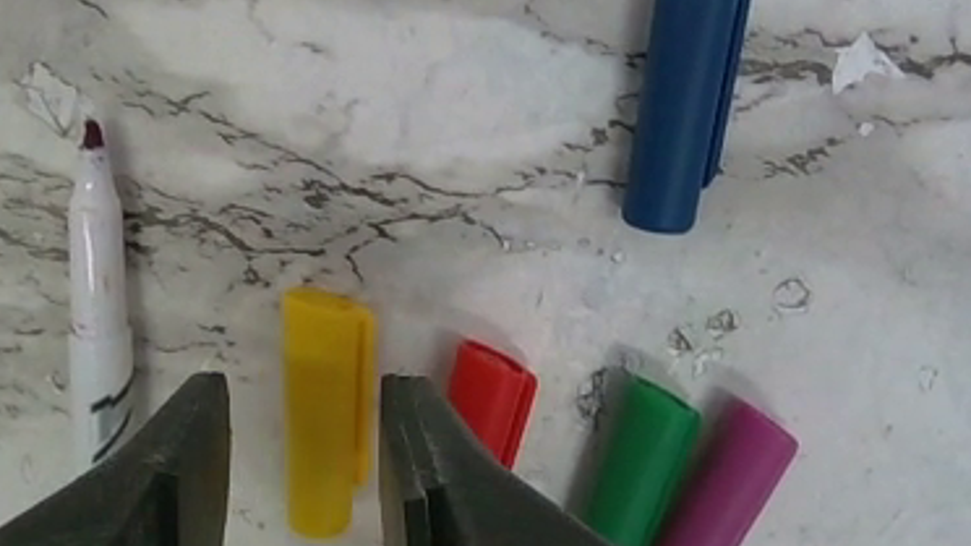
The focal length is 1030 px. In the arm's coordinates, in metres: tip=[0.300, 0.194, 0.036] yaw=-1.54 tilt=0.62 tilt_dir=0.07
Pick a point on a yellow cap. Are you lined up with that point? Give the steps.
Yellow cap: pixel (327, 327)
Going straight down, the gripper lands at: (309, 357)
Gap right in the image ≈ 0.003 m
Gap up in the image ≈ 0.005 m
Image right, in the arm's axes = (cos(yaw), sin(yaw)) = (cos(-1.54), sin(-1.54)) = (0.031, -1.000)
Image up, in the arm's axes = (-sin(yaw), cos(yaw)) = (1.000, 0.031)
Move = gap right × image right + gap up × image up = 0.003 × (0.031, -1.000) + 0.005 × (1.000, 0.031) = (0.005, -0.003) m
Goal = tip + move = (0.300, 0.194) + (0.005, -0.003) = (0.305, 0.191) m
Distance to move = √(0.005² + (-0.003)²) = 0.006 m
Lined up (within 0.02 m)? 0.006 < 0.02, so yes
